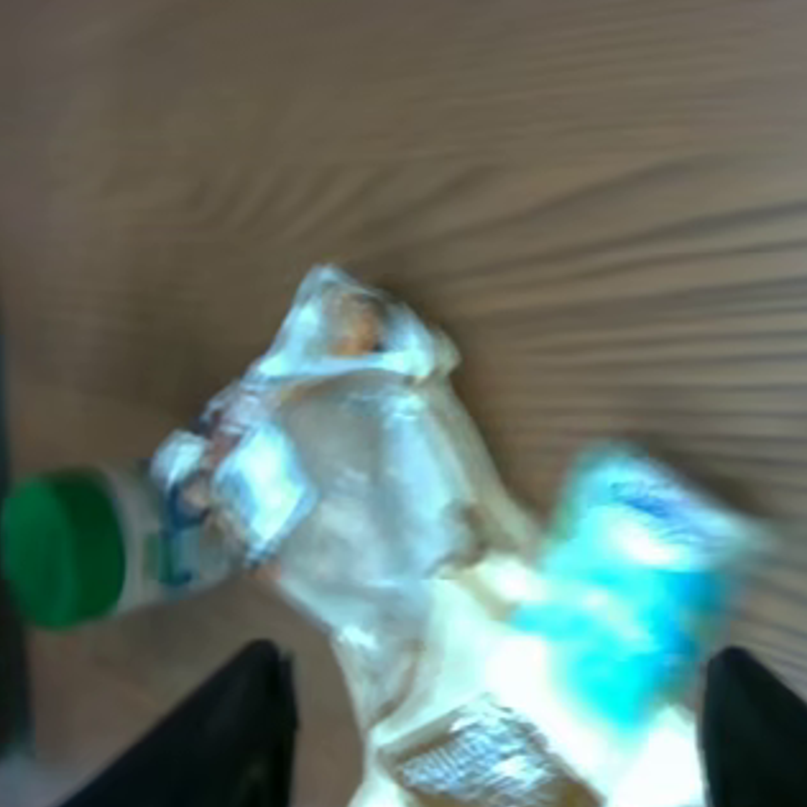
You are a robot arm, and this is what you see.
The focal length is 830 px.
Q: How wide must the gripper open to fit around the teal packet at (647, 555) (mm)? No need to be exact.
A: 52 millimetres
